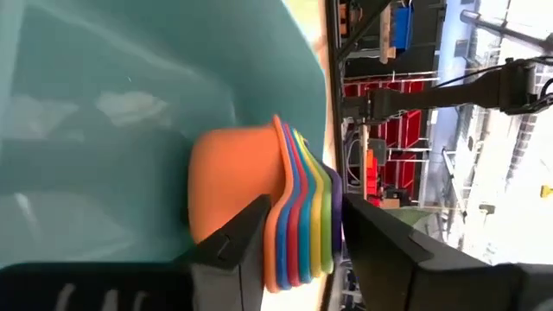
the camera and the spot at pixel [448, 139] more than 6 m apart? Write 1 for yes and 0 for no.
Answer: 0
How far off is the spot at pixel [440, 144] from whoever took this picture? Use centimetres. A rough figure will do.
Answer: It's roughly 436 cm from the lens.
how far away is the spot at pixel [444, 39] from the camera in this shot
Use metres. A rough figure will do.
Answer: 3.84 m from the camera.
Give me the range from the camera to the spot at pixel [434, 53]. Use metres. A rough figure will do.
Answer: Looks like 3.75 m.
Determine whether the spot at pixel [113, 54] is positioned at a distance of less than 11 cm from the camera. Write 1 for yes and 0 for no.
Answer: 0
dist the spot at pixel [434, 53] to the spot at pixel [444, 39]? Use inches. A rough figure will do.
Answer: The distance is about 12 in.
